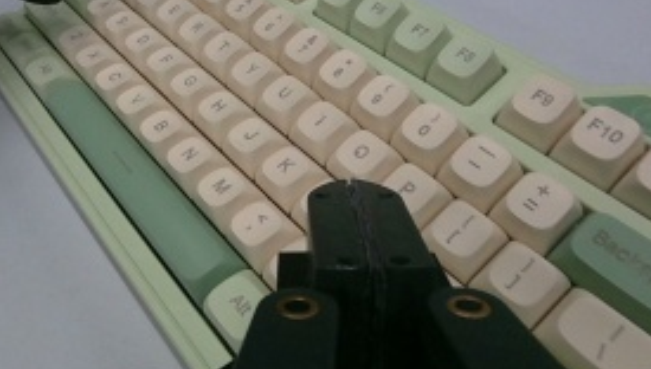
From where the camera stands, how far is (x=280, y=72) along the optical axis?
0.184 metres

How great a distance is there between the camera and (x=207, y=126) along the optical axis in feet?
0.578

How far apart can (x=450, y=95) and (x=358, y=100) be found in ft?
0.097

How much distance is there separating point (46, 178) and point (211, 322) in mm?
118

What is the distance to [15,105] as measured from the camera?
210 mm

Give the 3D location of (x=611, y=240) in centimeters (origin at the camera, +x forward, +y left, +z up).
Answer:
(12.6, -6.9, -1.3)

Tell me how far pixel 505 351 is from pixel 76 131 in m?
0.174

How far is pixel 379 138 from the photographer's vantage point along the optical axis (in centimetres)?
15.8

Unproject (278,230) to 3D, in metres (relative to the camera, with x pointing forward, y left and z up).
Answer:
(0.147, 0.014, -0.013)

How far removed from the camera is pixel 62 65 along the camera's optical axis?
213mm

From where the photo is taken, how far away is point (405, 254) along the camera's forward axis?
7.7 cm

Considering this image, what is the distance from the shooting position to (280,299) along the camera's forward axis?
71mm

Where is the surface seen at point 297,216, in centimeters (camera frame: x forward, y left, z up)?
(15.3, 0.9, -0.9)

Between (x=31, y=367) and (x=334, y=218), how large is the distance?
0.444 feet

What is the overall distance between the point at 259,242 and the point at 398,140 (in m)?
0.052

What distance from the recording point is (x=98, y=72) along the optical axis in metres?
0.203

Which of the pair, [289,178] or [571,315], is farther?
[289,178]

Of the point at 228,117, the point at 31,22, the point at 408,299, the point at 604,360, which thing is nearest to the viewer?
the point at 408,299

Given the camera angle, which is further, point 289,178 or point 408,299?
point 289,178

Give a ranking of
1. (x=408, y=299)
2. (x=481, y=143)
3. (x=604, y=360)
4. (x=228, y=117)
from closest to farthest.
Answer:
(x=408, y=299)
(x=604, y=360)
(x=481, y=143)
(x=228, y=117)

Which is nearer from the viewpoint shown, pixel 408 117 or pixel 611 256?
pixel 611 256

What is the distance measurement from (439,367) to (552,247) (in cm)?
8.3

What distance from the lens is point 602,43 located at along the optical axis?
211 millimetres
